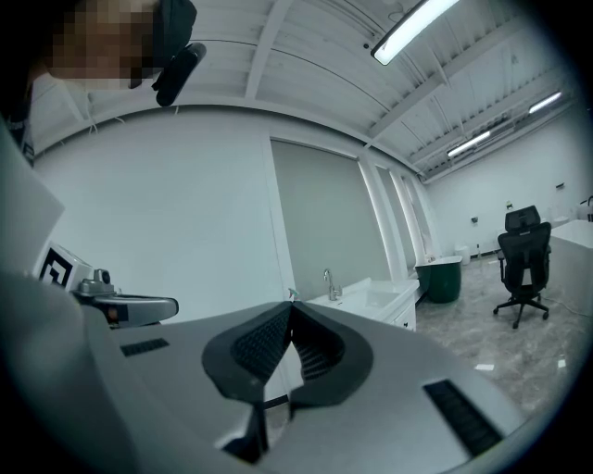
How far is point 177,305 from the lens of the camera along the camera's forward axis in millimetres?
147

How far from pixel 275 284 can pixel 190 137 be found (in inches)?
55.62

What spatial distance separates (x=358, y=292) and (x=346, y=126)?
1.972m

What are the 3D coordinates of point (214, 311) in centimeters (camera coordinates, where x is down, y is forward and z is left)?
(46.8, 72.7, 48.9)

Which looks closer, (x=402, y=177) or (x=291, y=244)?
(x=291, y=244)

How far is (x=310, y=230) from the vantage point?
1.347 m

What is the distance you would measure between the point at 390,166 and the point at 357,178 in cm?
126.7

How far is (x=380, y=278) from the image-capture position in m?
1.621

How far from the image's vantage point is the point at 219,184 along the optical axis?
92.4cm

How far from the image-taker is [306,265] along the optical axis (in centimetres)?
124.3

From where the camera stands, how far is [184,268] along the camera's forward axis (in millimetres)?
717

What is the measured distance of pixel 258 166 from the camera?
3.578 feet

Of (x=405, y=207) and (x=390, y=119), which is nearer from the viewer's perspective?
(x=390, y=119)

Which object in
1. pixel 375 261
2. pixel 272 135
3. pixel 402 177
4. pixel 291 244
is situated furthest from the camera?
pixel 402 177

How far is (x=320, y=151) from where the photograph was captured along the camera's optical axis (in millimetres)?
1713

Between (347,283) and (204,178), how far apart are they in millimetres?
1618

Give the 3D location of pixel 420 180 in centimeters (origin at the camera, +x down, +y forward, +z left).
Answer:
(-152.4, 302.7, -353.1)
